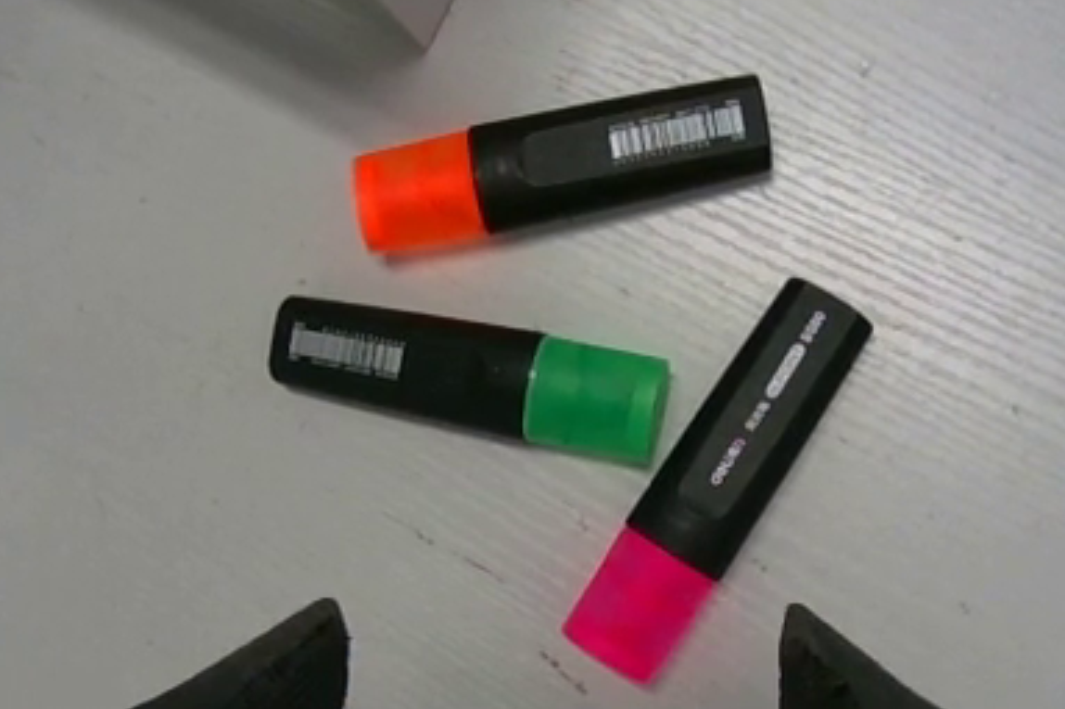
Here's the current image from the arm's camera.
**How long is the pink-capped highlighter @ (707, 496), measured along its longest visible side? No need to be exact.**
105 millimeters end to end.

**In the real world, how wide is the orange-capped highlighter @ (504, 176)? No need to be exact.**
My estimate is 25 millimeters.

**Give me the longest visible dimension of the orange-capped highlighter @ (504, 176). No need to be exact.**
Approximately 104 millimeters.

**What gripper opening do I need for the pink-capped highlighter @ (707, 496)? No need to be exact.**
Close to 25 millimeters.

**is the green-capped @ (596, 398) thinner than 20 millimeters across
(Y/N)**
N.

